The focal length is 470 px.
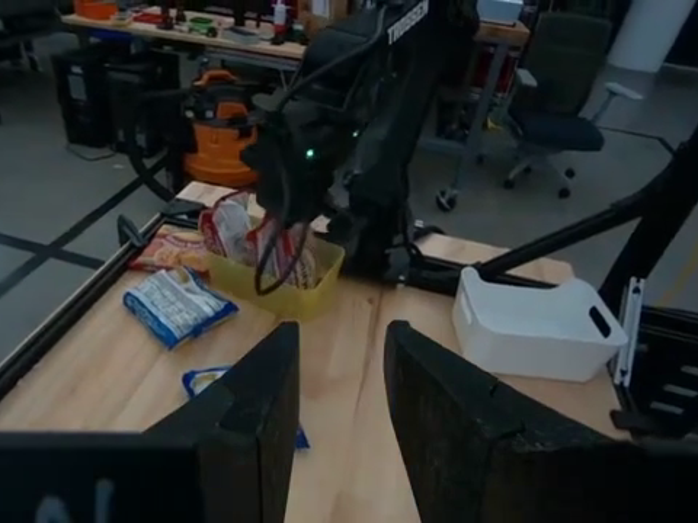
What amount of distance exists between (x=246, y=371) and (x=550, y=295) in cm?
70.7

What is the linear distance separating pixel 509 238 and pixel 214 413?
9.192 ft

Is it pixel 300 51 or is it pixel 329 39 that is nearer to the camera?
pixel 329 39

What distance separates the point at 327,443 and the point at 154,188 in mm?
2138

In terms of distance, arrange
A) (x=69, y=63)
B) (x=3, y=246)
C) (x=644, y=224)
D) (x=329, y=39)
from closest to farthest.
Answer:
(x=329, y=39) < (x=644, y=224) < (x=3, y=246) < (x=69, y=63)

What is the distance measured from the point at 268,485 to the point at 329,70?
18.67 inches

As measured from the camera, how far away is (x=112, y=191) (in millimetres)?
2490

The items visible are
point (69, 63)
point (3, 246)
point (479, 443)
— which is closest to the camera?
point (479, 443)

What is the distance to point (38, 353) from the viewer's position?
1.792ft

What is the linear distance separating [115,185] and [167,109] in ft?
1.72

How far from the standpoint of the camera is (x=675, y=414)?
81.9 centimetres

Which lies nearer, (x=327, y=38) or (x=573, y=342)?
(x=327, y=38)

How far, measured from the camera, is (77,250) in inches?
80.04

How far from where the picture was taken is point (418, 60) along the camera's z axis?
0.63 meters

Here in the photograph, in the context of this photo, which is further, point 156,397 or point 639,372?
point 639,372

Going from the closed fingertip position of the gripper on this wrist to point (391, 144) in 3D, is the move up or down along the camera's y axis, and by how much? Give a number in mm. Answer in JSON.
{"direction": "up", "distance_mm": 185}

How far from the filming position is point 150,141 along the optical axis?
105.29 inches

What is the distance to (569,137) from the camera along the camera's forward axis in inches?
119.13

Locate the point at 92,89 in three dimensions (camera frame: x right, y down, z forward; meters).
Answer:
(-1.541, -1.036, 2.690)

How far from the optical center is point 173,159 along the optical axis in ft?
8.30

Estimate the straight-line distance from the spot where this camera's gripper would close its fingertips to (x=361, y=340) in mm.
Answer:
566

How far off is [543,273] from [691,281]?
2.31 meters

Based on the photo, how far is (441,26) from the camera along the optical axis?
0.61 m

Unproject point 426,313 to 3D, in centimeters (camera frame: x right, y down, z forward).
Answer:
(11.8, 8.0, 74.1)

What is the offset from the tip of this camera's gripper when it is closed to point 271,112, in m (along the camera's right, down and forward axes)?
(-0.079, -0.170, 0.359)

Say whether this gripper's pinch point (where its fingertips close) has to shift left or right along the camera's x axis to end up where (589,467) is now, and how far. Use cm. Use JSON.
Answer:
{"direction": "right", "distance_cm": 2.2}

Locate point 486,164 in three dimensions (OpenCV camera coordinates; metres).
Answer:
(0.989, -0.702, 3.529)
